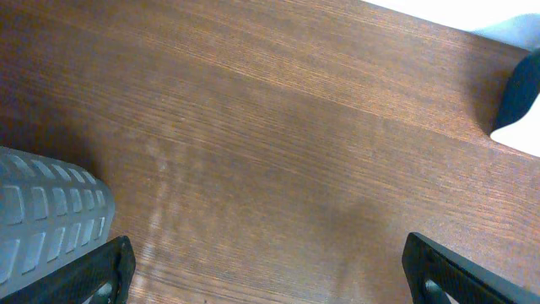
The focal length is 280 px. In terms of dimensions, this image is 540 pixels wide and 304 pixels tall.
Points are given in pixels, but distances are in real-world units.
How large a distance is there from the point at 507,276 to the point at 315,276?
0.786ft

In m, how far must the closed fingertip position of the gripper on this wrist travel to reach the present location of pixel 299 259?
0.254

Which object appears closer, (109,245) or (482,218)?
(109,245)

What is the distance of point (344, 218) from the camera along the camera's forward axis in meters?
0.336

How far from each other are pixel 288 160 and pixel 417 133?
0.172 m

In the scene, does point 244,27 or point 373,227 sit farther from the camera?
point 244,27

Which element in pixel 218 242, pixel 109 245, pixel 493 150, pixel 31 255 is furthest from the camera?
pixel 493 150

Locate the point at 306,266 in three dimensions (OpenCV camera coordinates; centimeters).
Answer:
(4.3, 13.7, 32.8)

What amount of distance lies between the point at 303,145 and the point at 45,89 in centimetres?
33.0

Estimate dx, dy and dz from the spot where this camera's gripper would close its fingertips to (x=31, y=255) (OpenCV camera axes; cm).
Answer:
(-15.8, 3.5, 8.6)

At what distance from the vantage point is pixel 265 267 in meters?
0.325

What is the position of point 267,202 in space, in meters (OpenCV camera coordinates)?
(-0.003, 0.061, 0.334)

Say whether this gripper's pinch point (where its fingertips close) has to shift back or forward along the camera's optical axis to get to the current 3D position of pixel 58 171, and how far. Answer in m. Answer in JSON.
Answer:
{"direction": "forward", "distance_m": 0.138}

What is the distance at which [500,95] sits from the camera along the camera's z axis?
1.191 feet

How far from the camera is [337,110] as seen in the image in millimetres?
352

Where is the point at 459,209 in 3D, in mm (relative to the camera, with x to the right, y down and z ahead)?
(239, 72, 343)

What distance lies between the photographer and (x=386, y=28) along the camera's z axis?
36.7 cm

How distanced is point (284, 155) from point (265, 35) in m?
0.161

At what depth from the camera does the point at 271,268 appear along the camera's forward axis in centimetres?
32.6

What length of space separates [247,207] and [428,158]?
238 mm

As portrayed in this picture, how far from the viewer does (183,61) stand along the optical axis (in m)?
0.350

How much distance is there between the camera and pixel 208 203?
13.03 inches

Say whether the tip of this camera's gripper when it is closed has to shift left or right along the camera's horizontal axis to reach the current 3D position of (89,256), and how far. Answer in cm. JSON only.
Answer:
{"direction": "left", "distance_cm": 5.0}

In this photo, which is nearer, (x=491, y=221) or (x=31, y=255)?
(x=31, y=255)

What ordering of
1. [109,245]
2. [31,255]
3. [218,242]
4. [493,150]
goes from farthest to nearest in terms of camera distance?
[493,150] → [218,242] → [31,255] → [109,245]

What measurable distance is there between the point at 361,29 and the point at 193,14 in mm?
224

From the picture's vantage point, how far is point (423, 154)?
35.0 cm
